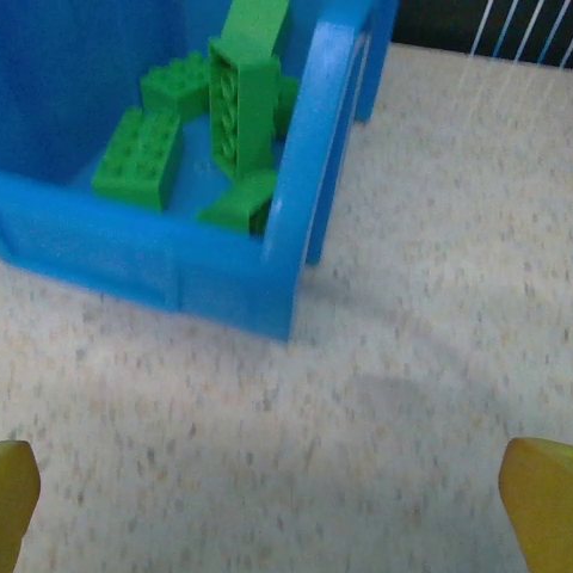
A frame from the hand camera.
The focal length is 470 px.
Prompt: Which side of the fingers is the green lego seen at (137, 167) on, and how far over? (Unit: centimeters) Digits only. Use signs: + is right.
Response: -5.9

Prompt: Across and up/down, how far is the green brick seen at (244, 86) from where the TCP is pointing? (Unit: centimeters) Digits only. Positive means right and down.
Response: -1.0, -6.2

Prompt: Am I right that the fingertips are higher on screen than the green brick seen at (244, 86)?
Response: no

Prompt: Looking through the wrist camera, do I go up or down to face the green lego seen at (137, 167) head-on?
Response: up

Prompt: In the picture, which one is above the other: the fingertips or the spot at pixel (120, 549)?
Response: the fingertips

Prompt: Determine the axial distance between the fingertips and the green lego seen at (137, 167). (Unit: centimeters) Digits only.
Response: 15.2

